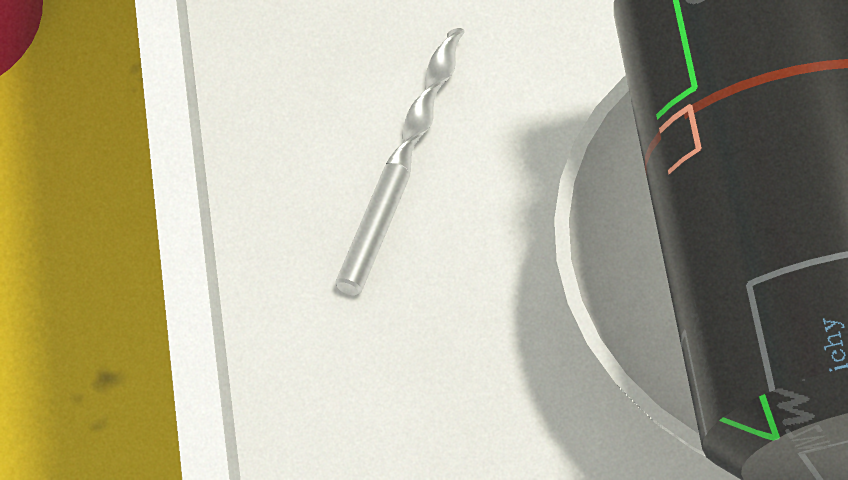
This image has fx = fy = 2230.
### Of pixel x=457, y=341 and pixel x=817, y=219, is the latter farther from the camera? Return a boolean.
false

### Between pixel x=742, y=309 and pixel x=254, y=27, which is nearer the lens?
pixel x=742, y=309

### What's the range from the camera to pixel x=819, y=189? Answer in mm. Roughly is fine. Digits only.
393

### Compute the depth of pixel x=450, y=80 in camera coordinates. Answer in mm. Roughly is fine. Digits only.
519

### Distance from pixel x=742, y=309 to pixel x=814, y=28? Answer in mm. Roughly is fine. Digits only.
54

### From this vantage point, how far off is pixel x=814, y=28? Answer in mm. Roughly is fine. Digits only.
406

